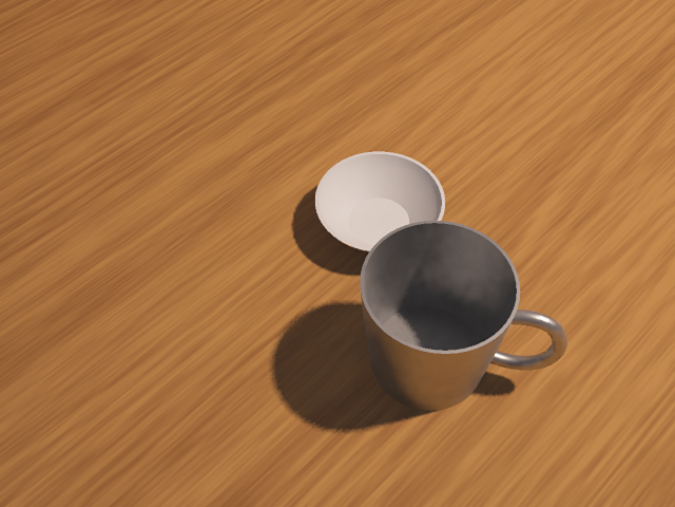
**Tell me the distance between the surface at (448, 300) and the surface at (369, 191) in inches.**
about 5.1 inches

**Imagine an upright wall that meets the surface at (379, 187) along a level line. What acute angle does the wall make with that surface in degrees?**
about 45°

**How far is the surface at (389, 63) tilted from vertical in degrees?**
about 90°

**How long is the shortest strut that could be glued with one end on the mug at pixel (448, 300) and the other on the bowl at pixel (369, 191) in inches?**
about 1.3 inches

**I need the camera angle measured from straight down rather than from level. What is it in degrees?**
about 36°

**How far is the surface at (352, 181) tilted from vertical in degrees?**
about 42°

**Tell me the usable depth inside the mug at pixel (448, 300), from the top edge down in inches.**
about 3.6 inches

